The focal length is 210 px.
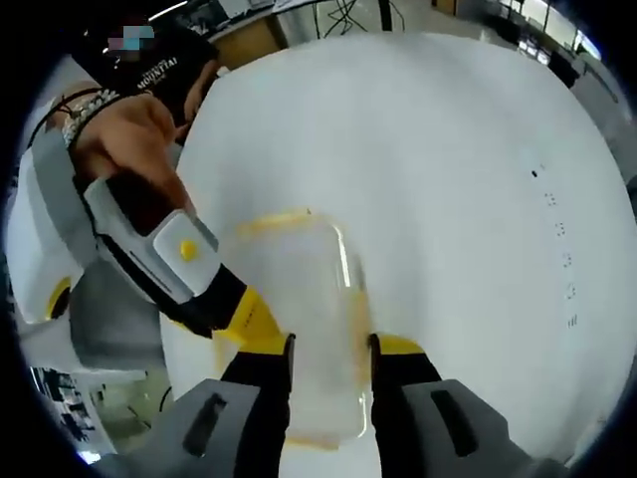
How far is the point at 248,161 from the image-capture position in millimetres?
272

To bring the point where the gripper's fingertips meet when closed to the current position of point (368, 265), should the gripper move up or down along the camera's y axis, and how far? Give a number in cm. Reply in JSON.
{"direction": "up", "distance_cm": 3.4}

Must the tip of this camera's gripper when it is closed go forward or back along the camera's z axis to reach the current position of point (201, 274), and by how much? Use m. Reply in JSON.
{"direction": "back", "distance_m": 0.052}

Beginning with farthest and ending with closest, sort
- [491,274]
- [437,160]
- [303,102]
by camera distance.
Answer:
1. [303,102]
2. [437,160]
3. [491,274]

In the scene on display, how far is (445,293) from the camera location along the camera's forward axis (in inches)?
6.87

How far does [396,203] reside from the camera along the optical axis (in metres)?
0.208

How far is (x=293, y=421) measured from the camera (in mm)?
170

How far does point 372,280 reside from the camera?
0.638 ft

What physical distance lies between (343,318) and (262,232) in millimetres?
130

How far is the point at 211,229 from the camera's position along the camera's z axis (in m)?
0.256

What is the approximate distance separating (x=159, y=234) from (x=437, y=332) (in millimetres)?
217

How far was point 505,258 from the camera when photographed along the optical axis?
16.5 centimetres

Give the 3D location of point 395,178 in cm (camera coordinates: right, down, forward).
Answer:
(7.5, -7.0, 21.5)

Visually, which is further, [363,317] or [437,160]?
[437,160]

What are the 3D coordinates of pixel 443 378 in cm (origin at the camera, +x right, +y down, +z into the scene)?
(11.4, 13.4, 15.2)

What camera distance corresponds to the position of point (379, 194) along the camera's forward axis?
0.214 metres

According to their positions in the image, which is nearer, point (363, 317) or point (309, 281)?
point (363, 317)

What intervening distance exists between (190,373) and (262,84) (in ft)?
1.759

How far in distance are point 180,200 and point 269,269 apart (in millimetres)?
146

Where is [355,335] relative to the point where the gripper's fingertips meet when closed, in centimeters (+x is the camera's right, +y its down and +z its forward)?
(1.6, 3.2, 5.7)

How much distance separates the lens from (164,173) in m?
0.076

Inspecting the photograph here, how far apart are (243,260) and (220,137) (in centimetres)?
24.0

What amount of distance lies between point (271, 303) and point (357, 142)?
21.2 centimetres

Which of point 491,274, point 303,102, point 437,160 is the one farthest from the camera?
point 303,102

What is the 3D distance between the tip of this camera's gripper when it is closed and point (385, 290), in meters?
0.076

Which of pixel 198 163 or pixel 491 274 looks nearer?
pixel 491 274

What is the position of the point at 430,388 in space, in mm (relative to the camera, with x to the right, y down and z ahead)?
(35, 49, 52)
